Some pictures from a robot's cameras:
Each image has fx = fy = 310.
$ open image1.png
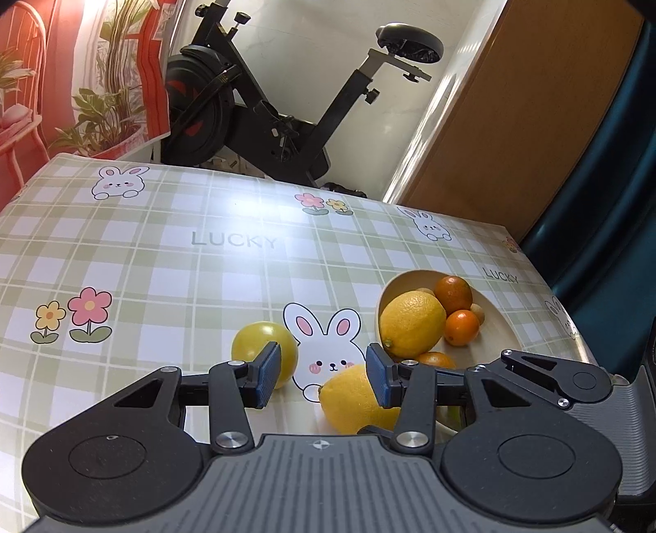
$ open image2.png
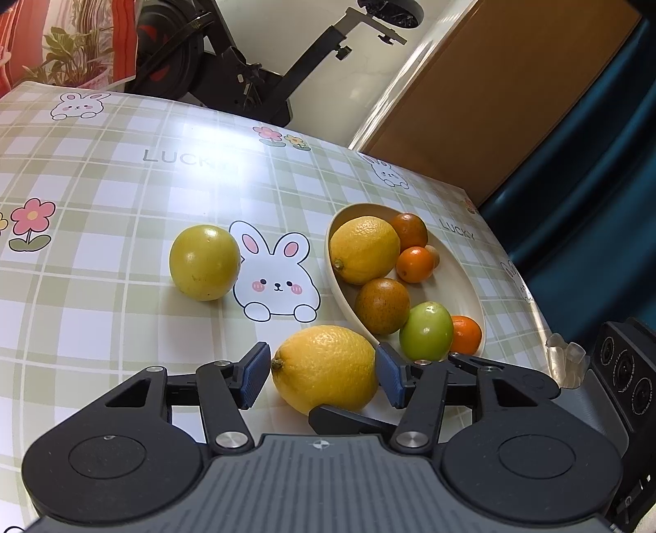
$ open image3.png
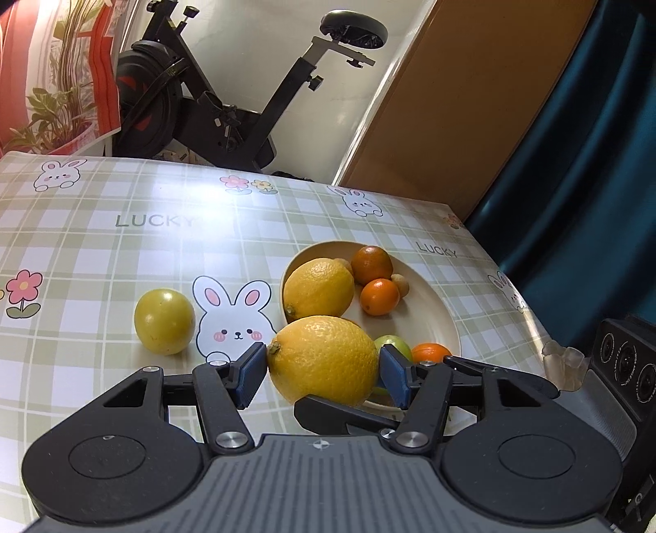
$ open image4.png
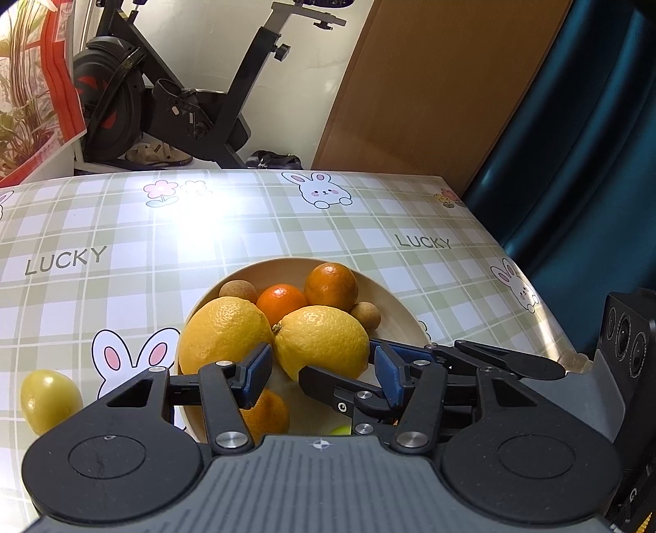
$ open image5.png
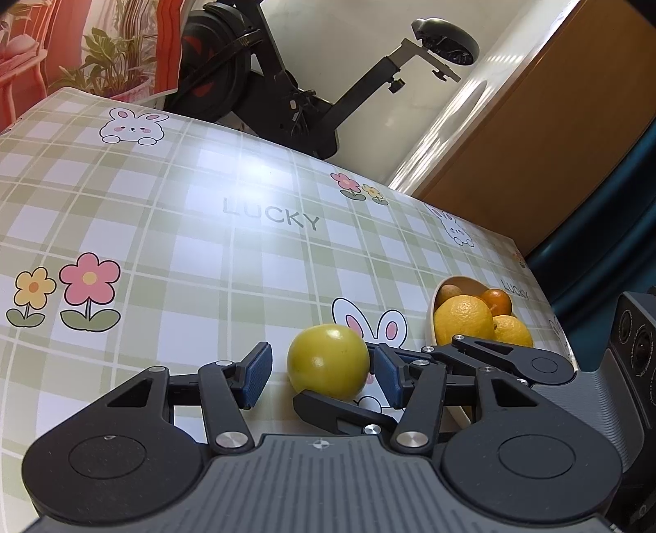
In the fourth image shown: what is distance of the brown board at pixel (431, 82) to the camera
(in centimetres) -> Looks like 42.5 cm.
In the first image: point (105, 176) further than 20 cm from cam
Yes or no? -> Yes.
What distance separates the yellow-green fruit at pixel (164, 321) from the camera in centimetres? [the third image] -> Looks like 18.1 cm.
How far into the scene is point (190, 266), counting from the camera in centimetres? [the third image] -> I'd say 26.9 cm.
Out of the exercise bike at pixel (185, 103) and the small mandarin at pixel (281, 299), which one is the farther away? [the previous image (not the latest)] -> The more distant is the exercise bike.
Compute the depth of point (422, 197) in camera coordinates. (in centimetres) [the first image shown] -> Approximately 65.9 cm.
